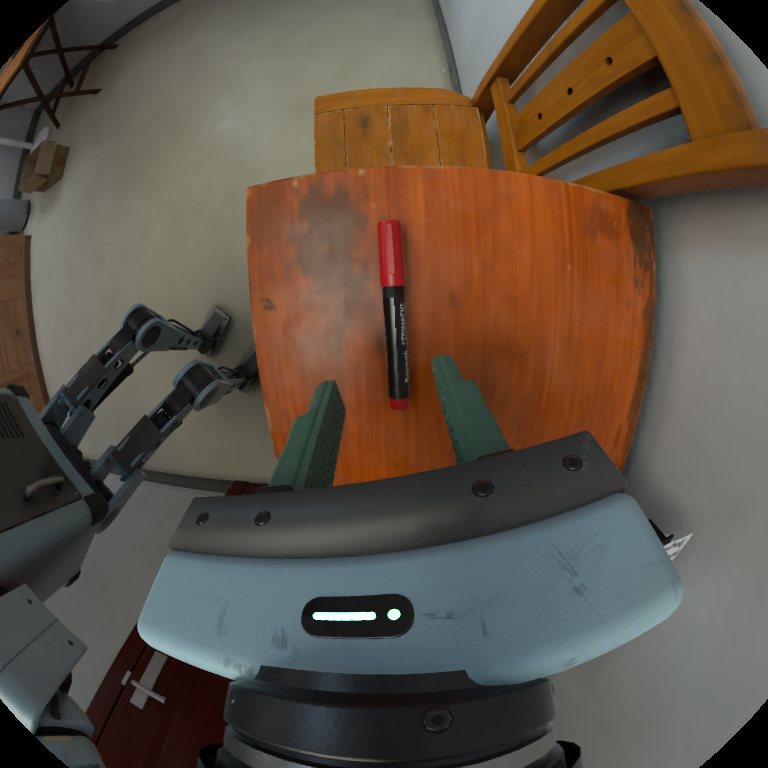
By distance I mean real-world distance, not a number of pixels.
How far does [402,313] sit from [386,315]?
0.011 meters

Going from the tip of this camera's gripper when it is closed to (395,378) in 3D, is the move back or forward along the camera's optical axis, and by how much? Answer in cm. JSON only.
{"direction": "forward", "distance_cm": 6.6}

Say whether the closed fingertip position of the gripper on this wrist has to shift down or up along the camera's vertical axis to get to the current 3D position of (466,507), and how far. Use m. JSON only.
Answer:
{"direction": "down", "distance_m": 0.023}

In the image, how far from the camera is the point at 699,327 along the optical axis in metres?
0.156

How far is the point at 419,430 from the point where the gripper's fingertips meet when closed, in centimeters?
10.7

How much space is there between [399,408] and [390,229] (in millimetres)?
130

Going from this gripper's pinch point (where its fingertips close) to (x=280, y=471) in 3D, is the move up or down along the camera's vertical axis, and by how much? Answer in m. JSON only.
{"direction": "down", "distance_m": 0.030}

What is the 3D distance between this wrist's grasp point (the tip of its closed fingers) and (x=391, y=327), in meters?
0.068

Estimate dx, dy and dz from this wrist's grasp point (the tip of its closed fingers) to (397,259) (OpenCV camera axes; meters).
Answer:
(0.008, -0.085, 0.039)

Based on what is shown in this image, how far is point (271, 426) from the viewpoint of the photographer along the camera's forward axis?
0.829ft

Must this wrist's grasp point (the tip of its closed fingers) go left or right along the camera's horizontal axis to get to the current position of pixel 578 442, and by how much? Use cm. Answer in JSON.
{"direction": "right", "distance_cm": 4.3}

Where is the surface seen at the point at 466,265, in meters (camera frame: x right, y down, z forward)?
(0.062, -0.089, 0.206)

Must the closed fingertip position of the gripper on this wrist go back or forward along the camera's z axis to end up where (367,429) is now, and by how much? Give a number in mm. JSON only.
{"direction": "forward", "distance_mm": 97}

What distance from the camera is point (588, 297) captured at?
0.678 feet

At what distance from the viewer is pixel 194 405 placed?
0.581 meters

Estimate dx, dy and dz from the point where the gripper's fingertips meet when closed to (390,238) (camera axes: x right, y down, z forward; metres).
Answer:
(0.003, -0.098, 0.031)

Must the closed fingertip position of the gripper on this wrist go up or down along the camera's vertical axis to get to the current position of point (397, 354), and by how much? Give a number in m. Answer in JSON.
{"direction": "up", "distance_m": 0.022}

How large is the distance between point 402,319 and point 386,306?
0.014 m

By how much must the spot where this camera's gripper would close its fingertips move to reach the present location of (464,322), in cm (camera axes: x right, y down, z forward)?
(6.0, -4.7, 6.7)

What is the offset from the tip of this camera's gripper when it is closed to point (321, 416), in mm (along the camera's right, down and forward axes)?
(-28, 13, -31)
